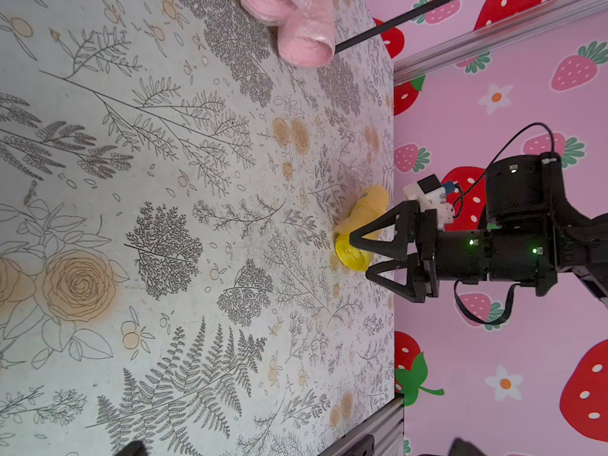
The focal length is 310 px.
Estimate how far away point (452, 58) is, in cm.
70.0
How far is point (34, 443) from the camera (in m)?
0.16
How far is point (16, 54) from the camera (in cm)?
16.0
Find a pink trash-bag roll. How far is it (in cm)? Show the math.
Location: (308, 30)
Edge pixels: (282, 25), (334, 25)
Size in pixels = 334 - 282 = 52 px
Real size ≈ 5.4 cm
Distance = focal length × real size / size in pixels = 310 × 5.4 / 52 = 32.2 cm
